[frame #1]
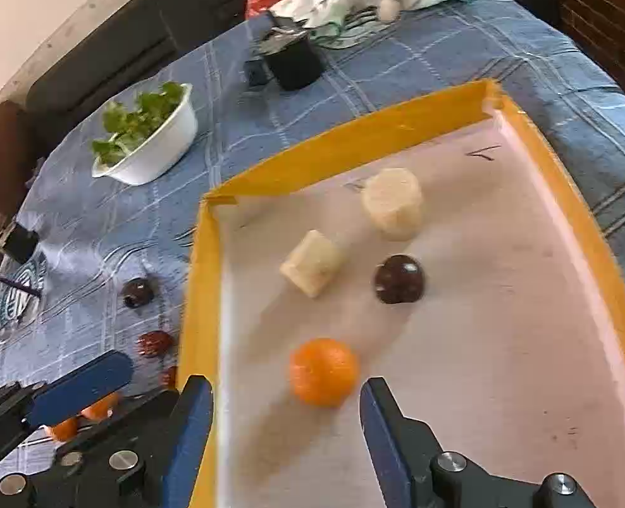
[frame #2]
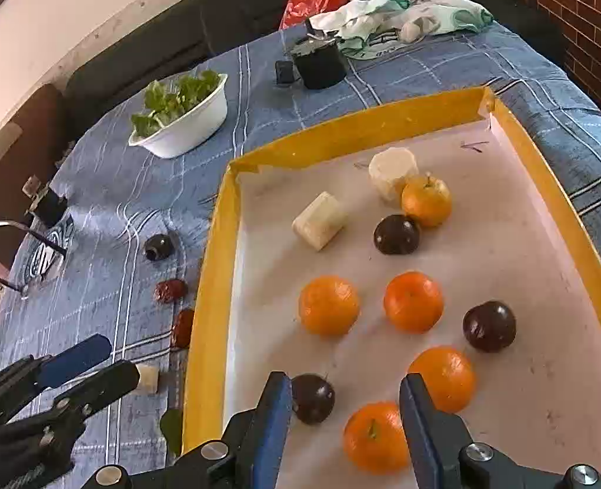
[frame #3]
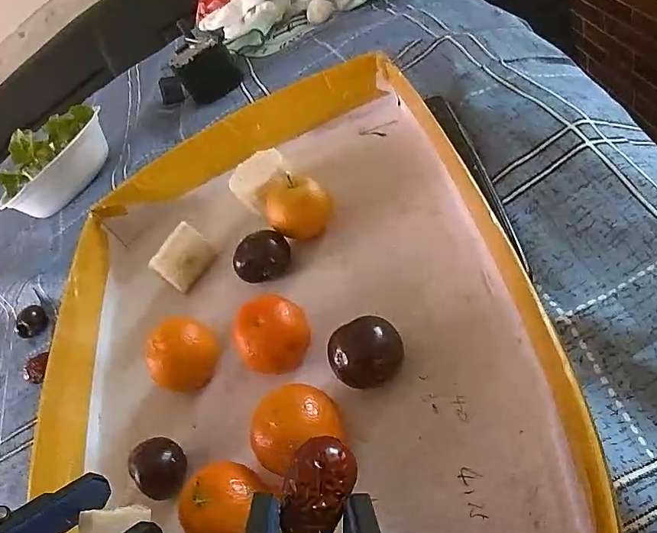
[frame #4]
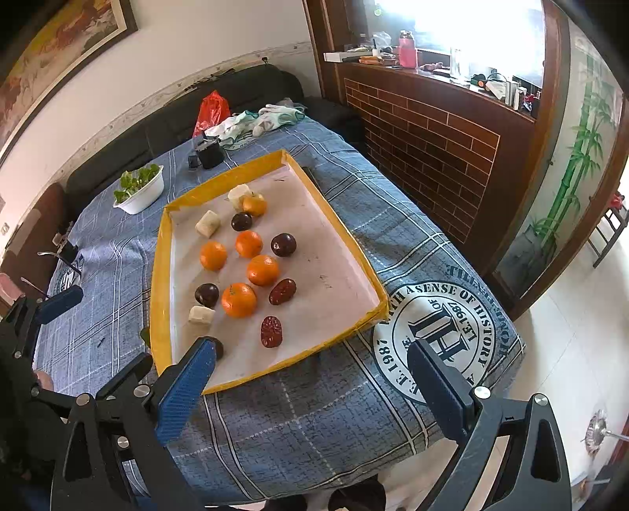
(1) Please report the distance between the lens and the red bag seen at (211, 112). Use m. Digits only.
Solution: 0.935
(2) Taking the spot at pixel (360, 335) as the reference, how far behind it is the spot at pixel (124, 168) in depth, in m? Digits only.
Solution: 0.966
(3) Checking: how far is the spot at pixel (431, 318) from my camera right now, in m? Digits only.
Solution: 0.208
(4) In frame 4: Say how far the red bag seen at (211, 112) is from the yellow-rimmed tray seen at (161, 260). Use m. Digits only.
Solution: 1.038
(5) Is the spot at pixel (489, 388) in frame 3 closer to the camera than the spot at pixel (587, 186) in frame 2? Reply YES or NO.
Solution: YES
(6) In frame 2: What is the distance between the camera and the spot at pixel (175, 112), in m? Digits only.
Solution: 0.434
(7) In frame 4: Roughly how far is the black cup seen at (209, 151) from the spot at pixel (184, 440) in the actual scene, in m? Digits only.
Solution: 0.536
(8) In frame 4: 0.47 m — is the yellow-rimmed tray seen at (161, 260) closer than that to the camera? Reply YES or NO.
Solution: YES
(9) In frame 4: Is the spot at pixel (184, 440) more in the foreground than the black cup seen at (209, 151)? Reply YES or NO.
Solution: YES
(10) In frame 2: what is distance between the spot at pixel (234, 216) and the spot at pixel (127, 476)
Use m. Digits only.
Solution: 0.250
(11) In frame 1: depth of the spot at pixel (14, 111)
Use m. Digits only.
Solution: 1.420
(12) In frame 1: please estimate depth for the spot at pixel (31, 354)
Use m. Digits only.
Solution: 0.374
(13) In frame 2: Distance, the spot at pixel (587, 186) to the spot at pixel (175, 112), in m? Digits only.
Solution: 0.456
